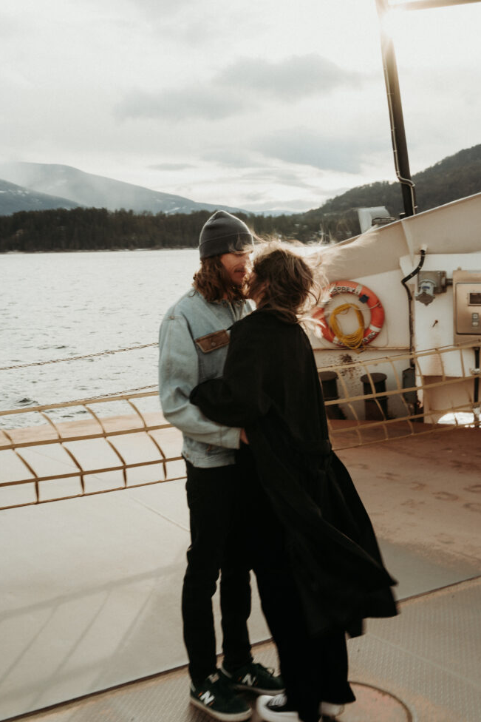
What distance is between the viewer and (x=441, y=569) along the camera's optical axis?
3070mm

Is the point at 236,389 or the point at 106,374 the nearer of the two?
the point at 236,389

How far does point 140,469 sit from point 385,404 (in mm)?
2438

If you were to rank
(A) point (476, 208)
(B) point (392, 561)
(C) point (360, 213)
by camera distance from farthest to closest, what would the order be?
(C) point (360, 213), (A) point (476, 208), (B) point (392, 561)

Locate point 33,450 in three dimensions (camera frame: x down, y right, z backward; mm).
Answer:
(758, -1747, -6013)

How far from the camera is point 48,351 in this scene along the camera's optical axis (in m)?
36.6

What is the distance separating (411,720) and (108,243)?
37565mm

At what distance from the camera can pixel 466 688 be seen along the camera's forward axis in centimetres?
214

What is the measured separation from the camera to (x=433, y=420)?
20.0 ft

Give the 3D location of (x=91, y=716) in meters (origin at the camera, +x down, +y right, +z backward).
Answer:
(1.05, -0.44, -2.11)

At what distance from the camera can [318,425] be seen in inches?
75.5

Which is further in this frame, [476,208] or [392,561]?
[476,208]

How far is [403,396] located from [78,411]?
17.5 m

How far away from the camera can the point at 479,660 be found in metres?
2.29

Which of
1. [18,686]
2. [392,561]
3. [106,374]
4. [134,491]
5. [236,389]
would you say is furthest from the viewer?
[106,374]

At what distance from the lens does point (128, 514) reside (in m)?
4.08

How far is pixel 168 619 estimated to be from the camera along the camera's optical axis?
2.73m

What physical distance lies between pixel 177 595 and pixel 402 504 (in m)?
1.66

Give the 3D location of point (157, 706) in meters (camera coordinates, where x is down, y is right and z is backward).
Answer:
(1.03, -0.25, -2.13)

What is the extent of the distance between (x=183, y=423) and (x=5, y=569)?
1871mm

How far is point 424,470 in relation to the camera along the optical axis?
4.82 metres

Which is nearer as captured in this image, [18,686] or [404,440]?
[18,686]

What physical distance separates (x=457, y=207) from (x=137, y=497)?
3422 millimetres
